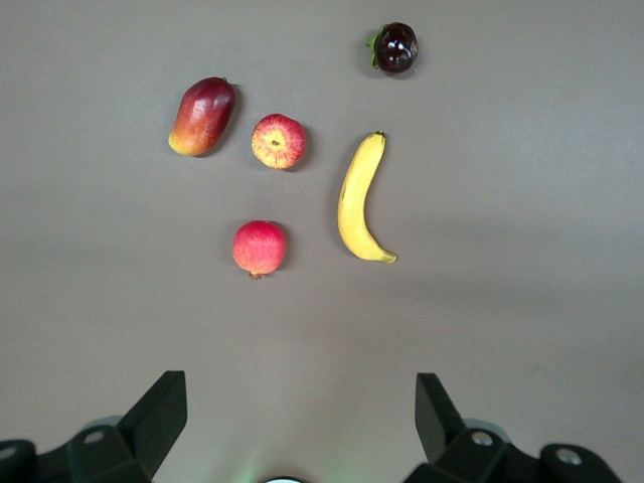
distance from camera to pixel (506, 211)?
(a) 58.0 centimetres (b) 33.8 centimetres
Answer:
a
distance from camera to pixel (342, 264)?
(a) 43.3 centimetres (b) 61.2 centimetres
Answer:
b
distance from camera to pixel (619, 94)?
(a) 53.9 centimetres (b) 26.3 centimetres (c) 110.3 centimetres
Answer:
a
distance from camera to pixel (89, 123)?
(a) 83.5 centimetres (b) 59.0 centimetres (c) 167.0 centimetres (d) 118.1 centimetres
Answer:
b
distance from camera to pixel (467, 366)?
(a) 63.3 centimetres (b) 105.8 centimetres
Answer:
a
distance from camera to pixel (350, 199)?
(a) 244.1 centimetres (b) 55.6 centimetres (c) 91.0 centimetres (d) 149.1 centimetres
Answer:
b
